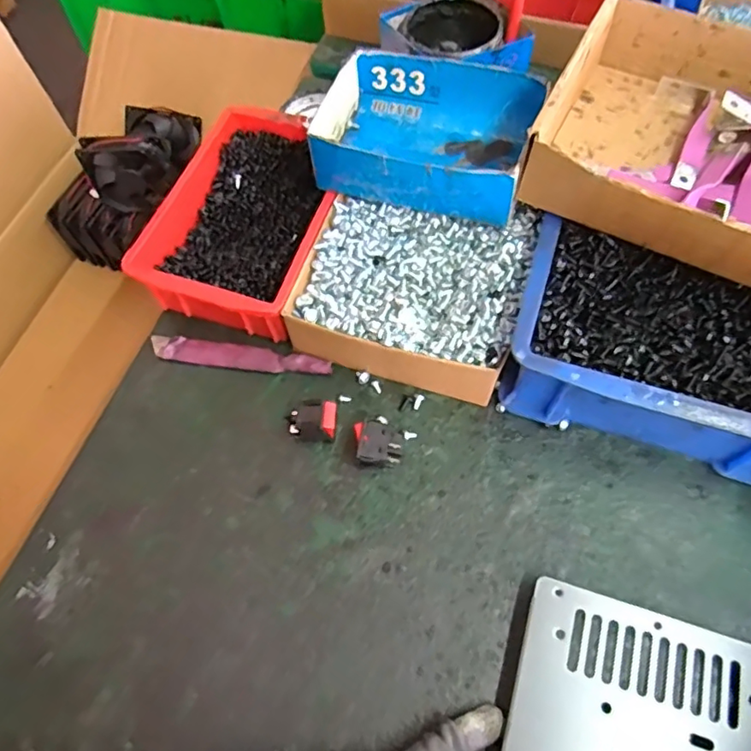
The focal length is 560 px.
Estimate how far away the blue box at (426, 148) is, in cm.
43.9
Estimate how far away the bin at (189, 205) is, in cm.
47.6
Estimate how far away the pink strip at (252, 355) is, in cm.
44.9
